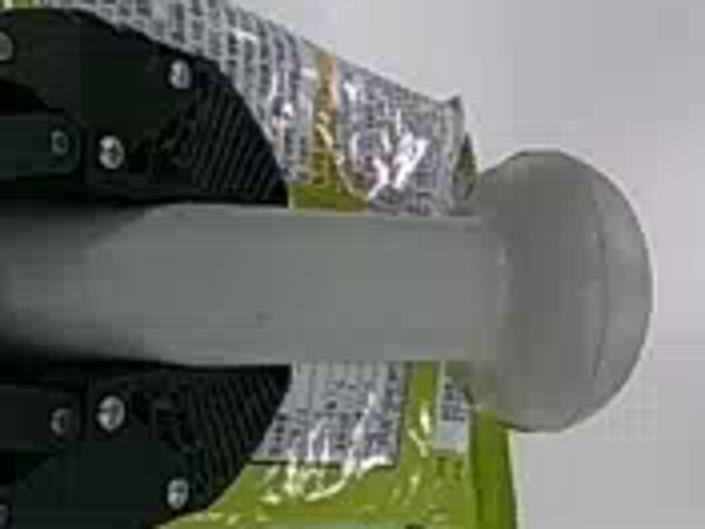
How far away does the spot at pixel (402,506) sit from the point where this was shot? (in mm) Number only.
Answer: 263
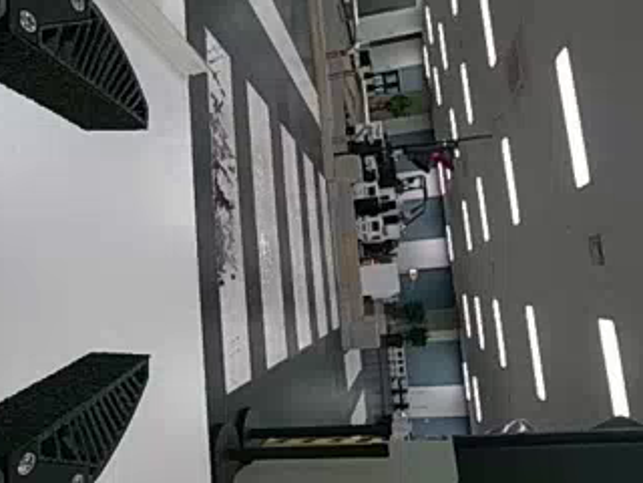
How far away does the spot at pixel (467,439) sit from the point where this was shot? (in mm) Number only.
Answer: 1498
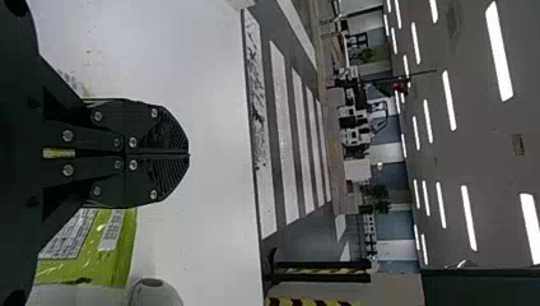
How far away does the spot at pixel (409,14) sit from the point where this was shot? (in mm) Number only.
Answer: 8487
